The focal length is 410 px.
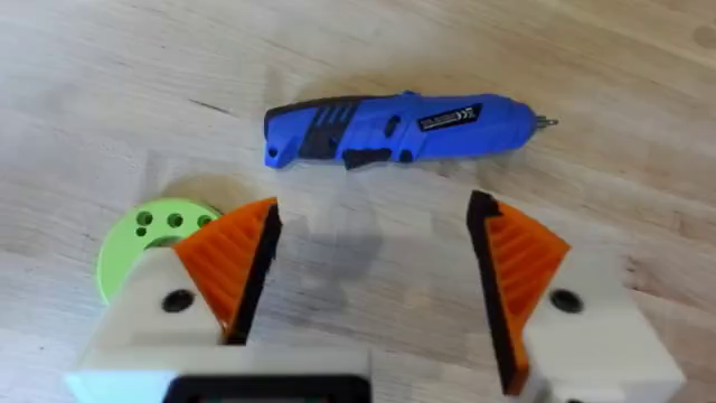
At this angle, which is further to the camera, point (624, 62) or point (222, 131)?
point (624, 62)

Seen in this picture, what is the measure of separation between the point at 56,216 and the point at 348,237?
0.689 feet

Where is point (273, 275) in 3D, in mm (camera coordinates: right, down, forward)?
(-66, 59, 303)

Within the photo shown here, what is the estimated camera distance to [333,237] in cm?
31.5

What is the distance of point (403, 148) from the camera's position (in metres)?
0.30

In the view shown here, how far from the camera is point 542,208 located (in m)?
0.34

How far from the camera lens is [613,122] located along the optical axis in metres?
0.37

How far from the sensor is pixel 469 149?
1.008ft

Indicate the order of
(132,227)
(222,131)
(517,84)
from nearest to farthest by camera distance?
(132,227) < (222,131) < (517,84)

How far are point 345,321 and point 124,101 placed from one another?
0.782ft

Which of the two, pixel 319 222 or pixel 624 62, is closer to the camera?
pixel 319 222

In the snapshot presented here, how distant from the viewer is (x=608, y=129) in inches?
14.40

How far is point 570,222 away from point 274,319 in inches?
9.89

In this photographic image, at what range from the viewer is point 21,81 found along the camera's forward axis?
0.31 metres

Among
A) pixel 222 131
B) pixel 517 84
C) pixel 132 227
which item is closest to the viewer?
pixel 132 227

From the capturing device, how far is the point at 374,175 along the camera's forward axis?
329 mm

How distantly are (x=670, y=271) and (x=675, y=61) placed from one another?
0.20 metres

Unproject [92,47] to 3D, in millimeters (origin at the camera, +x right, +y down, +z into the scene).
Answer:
(-212, -116, 320)

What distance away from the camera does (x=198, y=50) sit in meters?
0.33

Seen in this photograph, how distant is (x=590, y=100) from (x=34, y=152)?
455 mm

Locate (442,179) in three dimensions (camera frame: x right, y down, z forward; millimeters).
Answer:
(65, -13, 336)

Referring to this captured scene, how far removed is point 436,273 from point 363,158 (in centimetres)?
10.7
